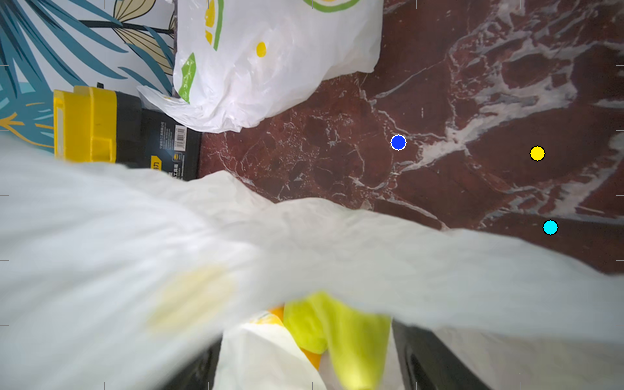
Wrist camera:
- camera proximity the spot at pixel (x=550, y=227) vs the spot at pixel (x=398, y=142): spot at pixel (x=550, y=227)
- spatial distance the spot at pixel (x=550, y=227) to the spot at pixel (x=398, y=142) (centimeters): 11.7
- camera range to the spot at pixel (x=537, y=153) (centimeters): 15.0
